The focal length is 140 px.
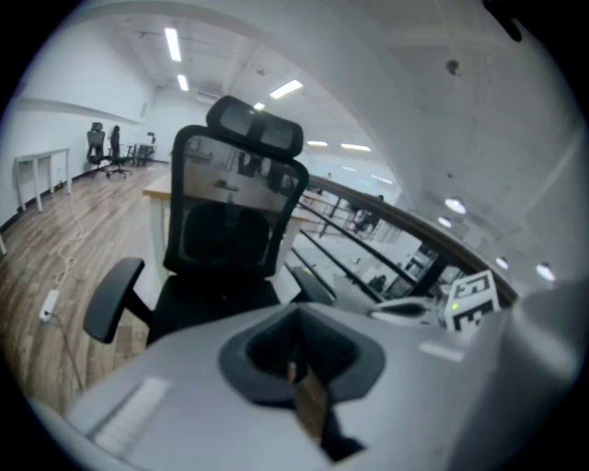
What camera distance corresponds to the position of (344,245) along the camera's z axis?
303.2 cm

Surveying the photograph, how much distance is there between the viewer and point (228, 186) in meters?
0.44

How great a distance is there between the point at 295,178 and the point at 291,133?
17.3cm

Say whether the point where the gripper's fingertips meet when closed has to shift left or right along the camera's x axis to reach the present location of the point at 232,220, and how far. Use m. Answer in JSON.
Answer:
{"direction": "left", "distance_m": 0.232}

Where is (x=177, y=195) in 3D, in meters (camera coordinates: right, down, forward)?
(-0.382, -0.130, 0.359)

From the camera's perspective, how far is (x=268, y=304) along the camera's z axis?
1.737ft

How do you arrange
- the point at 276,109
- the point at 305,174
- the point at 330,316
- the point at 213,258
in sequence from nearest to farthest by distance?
the point at 330,316 → the point at 213,258 → the point at 305,174 → the point at 276,109

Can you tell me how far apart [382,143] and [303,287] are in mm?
2741

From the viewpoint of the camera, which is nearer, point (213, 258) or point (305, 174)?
point (213, 258)

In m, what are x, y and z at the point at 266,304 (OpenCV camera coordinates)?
(-0.117, 0.283, 0.528)

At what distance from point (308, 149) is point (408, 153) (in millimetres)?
4641

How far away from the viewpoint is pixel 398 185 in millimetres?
3536

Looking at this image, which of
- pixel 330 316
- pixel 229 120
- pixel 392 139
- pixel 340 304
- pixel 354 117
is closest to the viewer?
pixel 330 316

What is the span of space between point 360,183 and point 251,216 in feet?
18.19

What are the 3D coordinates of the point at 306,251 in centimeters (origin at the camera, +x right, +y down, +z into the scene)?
(18.7, 25.2, 212.4)

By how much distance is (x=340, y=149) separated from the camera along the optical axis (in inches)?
187.14

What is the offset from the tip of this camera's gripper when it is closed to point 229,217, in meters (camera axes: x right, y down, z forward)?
(-0.240, -0.117, 0.351)

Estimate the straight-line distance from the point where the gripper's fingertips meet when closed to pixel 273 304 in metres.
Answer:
0.50

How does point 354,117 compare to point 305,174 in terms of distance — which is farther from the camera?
point 354,117

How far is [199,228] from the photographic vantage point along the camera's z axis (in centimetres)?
41.8

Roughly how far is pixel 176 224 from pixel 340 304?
1.723 feet

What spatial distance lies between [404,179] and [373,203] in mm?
3815

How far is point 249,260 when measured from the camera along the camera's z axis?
1.811 ft

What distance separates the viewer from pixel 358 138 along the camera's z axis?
3.59m

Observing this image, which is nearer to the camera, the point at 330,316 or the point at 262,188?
the point at 330,316

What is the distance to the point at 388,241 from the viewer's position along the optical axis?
15.599 feet

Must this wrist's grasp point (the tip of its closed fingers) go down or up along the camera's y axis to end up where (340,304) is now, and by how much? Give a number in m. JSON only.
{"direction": "down", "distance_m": 0.078}
